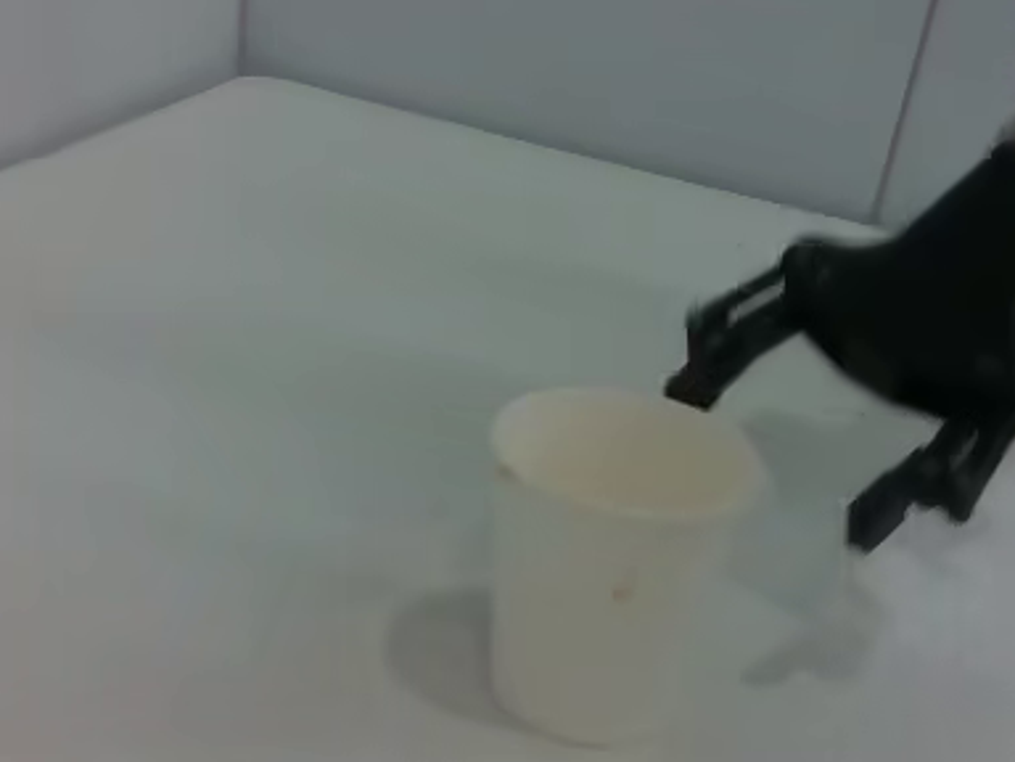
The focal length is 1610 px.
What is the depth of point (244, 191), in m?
0.79
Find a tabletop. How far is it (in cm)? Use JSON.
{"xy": [33, 480], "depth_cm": 52.7}
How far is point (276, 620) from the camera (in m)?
0.48
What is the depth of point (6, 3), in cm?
73.9
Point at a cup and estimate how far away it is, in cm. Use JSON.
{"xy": [619, 564], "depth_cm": 40.7}
